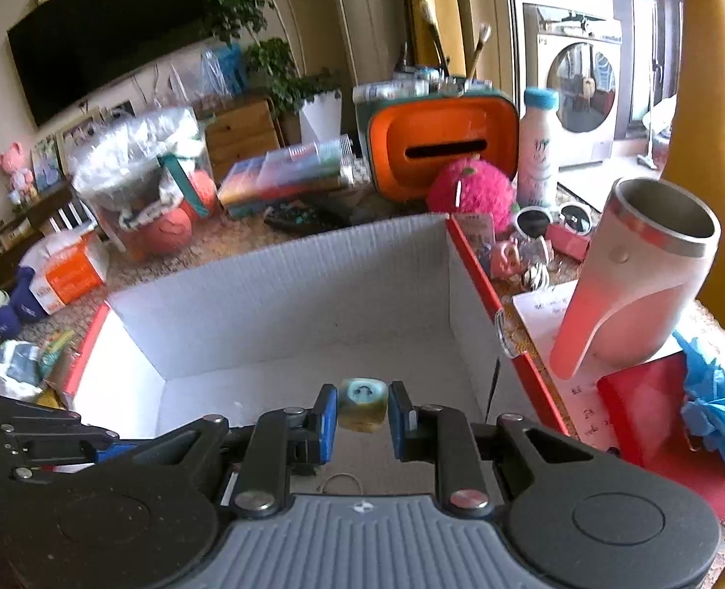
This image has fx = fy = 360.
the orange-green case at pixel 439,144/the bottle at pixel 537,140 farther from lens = orange-green case
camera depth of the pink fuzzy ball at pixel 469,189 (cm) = 35.3
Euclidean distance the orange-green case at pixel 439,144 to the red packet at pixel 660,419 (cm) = 35.8
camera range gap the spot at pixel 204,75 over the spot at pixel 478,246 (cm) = 104.7
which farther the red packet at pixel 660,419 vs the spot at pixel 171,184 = spot at pixel 171,184
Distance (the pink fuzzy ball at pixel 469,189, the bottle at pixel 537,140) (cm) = 10.5
